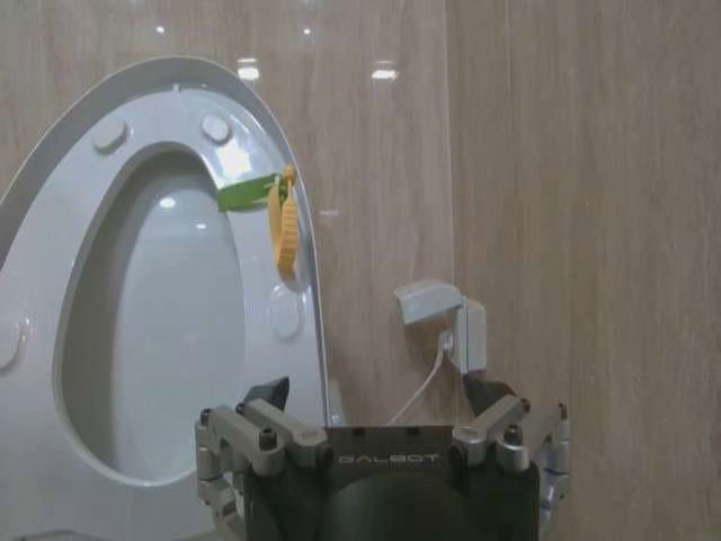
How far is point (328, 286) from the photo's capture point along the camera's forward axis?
79.4cm

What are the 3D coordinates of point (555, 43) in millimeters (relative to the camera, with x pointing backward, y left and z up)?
(-448, -237, 213)

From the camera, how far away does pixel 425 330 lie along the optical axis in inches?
31.83

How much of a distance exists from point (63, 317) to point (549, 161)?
604mm

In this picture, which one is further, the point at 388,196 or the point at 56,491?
the point at 388,196

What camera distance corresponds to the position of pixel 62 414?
0.392 m

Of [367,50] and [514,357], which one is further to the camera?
[367,50]

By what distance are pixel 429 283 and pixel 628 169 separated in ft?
1.318

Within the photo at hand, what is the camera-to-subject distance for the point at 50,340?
0.397 m

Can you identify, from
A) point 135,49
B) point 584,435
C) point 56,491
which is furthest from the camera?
point 135,49

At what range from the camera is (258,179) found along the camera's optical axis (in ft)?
1.427

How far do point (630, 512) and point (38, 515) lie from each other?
2.002 feet

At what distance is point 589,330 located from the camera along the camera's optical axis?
1.358 ft

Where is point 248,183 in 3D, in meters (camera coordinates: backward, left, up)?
(-0.438, 0.139, 0.081)

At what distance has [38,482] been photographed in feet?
1.225

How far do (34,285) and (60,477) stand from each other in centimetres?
16.4

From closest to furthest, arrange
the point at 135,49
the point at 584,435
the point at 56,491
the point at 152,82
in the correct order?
1. the point at 56,491
2. the point at 584,435
3. the point at 152,82
4. the point at 135,49

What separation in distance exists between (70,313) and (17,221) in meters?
0.115

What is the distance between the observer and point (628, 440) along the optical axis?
36.9 centimetres

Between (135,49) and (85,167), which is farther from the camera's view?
(135,49)

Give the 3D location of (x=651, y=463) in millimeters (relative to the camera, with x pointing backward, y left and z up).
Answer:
(-344, -276, -137)

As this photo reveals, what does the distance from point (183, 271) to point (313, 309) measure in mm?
195

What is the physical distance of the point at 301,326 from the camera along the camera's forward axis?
1.345ft
